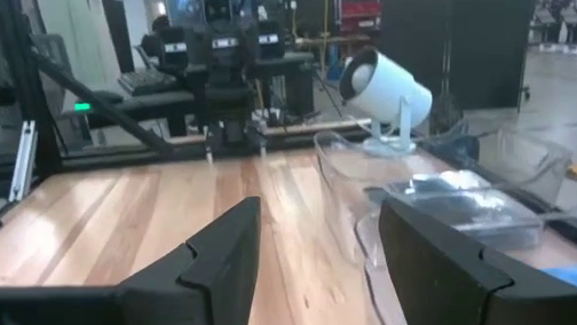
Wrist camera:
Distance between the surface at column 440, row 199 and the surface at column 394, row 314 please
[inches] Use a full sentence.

The real-world distance between the surface at column 440, row 199 and the surface at column 394, row 314 is approximately 7.8 inches.

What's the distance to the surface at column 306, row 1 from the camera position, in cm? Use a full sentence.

The distance from the camera to the surface at column 306, row 1 is 419.6 centimeters.

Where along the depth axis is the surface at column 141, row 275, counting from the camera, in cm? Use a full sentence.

Looking through the camera, the surface at column 141, row 275 is about 6.4 centimeters away.

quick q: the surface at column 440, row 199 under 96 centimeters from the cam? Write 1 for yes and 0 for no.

1

